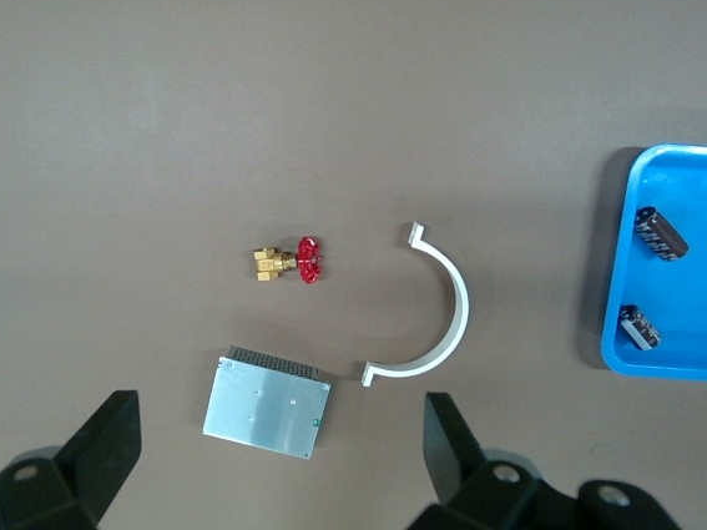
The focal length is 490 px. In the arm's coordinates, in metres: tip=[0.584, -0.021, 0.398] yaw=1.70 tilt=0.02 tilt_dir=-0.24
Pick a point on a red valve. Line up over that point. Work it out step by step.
Red valve: at (293, 262)
Where the gripper would land: (305, 258)
Gap right in the image ≈ -0.013 m
Gap up in the image ≈ -0.007 m
Image right, in the arm's axes = (cos(yaw), sin(yaw)) = (cos(1.70), sin(1.70)) = (-0.129, 0.992)
Image up, in the arm's axes = (-sin(yaw), cos(yaw)) = (-0.992, -0.129)
Move = gap right * image right + gap up * image up = -0.013 * (-0.129, 0.992) + (-0.007) * (-0.992, -0.129) = (0.009, -0.012) m
New position = tip + move = (0.584, -0.021) + (0.009, -0.012) = (0.593, -0.033) m
Length of the move = sqrt(0.009^2 + (-0.012)^2) = 0.015 m
Lined up already (within 0.02 m)? 0.015 < 0.02, so yes
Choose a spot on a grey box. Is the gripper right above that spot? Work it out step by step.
Grey box: at (268, 403)
Where the gripper would land: (305, 258)
Gap right in the image ≈ -0.046 m
Gap up in the image ≈ -0.168 m
Image right, in the arm's axes = (cos(yaw), sin(yaw)) = (cos(1.70), sin(1.70)) = (-0.129, 0.992)
Image up, in the arm's axes = (-sin(yaw), cos(yaw)) = (-0.992, -0.129)
Move = gap right * image right + gap up * image up = -0.046 * (-0.129, 0.992) + (-0.168) * (-0.992, -0.129) = (0.173, -0.024) m
New position = tip + move = (0.584, -0.021) + (0.173, -0.024) = (0.757, -0.045) m
Length of the move = sqrt(0.173^2 + (-0.024)^2) = 0.175 m
Lined up (within 0.02 m)? 0.175 >= 0.02, so no
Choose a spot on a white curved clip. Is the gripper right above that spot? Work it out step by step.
White curved clip: at (461, 308)
Where the gripper would land: (305, 258)
Gap right in the image ≈ 0.177 m
Gap up in the image ≈ -0.065 m
Image right, in the arm's axes = (cos(yaw), sin(yaw)) = (cos(1.70), sin(1.70)) = (-0.129, 0.992)
Image up, in the arm's axes = (-sin(yaw), cos(yaw)) = (-0.992, -0.129)
Move = gap right * image right + gap up * image up = 0.177 * (-0.129, 0.992) + (-0.065) * (-0.992, -0.129) = (0.042, 0.184) m
New position = tip + move = (0.584, -0.021) + (0.042, 0.184) = (0.626, 0.163) m
Length of the move = sqrt(0.042^2 + 0.184^2) = 0.189 m
Lined up (within 0.02 m)? 0.189 >= 0.02, so no
